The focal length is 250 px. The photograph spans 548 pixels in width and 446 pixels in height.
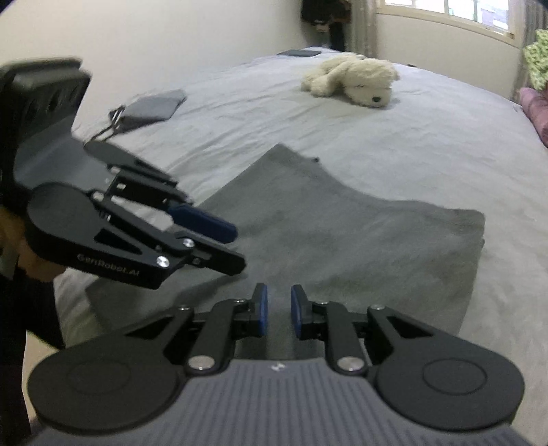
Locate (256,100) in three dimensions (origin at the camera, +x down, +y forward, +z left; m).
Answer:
(-0.318, 0.572, 0.049)

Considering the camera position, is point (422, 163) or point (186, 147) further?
point (186, 147)

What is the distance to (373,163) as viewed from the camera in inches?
12.46

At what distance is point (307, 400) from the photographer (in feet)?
0.140

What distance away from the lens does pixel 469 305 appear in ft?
0.502

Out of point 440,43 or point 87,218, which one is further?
point 440,43

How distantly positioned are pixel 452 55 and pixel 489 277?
233.5 cm

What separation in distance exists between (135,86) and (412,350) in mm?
1676

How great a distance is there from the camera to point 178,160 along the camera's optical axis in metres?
0.369

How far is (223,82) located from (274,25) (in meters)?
1.431

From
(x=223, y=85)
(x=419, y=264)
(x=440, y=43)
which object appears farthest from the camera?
(x=440, y=43)

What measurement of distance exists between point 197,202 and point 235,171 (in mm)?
72

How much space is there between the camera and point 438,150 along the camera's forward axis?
341 millimetres

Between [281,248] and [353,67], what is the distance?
1.602 ft

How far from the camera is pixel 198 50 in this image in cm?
134.6

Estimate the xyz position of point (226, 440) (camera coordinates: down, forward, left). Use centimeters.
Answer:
(3.6, 3.2, 0.9)

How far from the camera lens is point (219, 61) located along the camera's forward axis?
4.915ft

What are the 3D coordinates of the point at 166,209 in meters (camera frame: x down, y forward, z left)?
(-0.014, 0.179, 0.083)

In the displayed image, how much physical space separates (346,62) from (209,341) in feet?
2.033

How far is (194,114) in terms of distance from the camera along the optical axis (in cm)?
54.7

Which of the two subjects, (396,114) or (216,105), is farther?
(216,105)

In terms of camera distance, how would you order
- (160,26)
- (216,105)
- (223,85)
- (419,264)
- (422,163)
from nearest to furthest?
(419,264) → (422,163) → (216,105) → (223,85) → (160,26)

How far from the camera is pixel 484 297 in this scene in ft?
0.509
